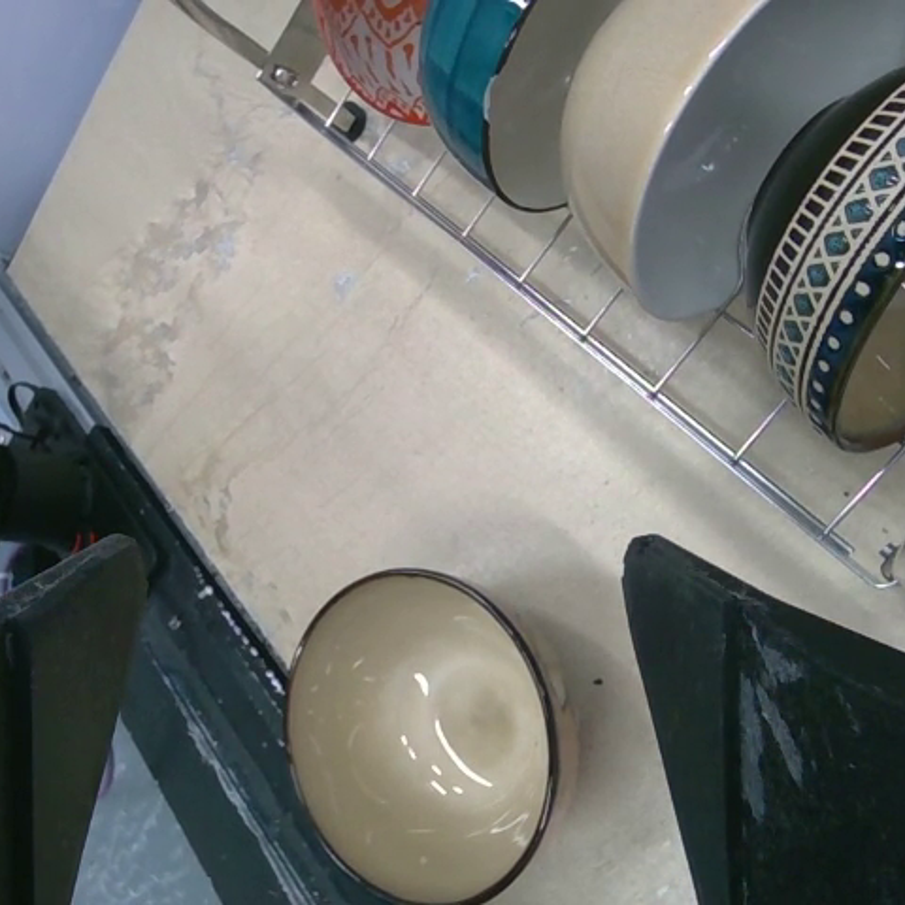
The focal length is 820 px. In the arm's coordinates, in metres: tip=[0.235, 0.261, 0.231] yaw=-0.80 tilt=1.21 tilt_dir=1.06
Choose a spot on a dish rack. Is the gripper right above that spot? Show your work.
Dish rack: at (851, 498)
Going straight down, the gripper lands at: (725, 597)
Error right in the image ≈ 0.048 m
Error up in the image ≈ 0.034 m
Image right, in the arm's axes = (cos(yaw), sin(yaw)) = (cos(-0.80), sin(-0.80)) = (0.697, -0.717)
Image up, in the arm's axes = (-sin(yaw), cos(yaw)) = (0.717, 0.697)
Move = error right × image right + error up × image up = 0.048 × (0.697, -0.717) + 0.034 × (0.717, 0.697) = (0.058, -0.011) m
Goal = tip + move = (0.235, 0.261) + (0.058, -0.011) = (0.293, 0.250) m
Distance to move = √(0.058² + (-0.011)²) = 0.059 m
Lined up (within 0.02 m)? 0.059 ≥ 0.02, so no
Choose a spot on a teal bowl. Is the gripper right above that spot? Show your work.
Teal bowl: at (502, 46)
Going straight down, the gripper lands at: (725, 597)
Error right in the image ≈ -0.011 m
Error up in the image ≈ 0.158 m
Image right, in the arm's axes = (cos(yaw), sin(yaw)) = (cos(-0.80), sin(-0.80)) = (0.697, -0.717)
Image up, in the arm's axes = (-sin(yaw), cos(yaw)) = (0.717, 0.697)
Move = error right × image right + error up × image up = -0.011 × (0.697, -0.717) + 0.158 × (0.717, 0.697) = (0.106, 0.118) m
Goal = tip + move = (0.235, 0.261) + (0.106, 0.118) = (0.341, 0.379) m
Distance to move = √(0.106² + 0.118²) = 0.159 m
Lined up (within 0.02 m)? 0.159 ≥ 0.02, so no
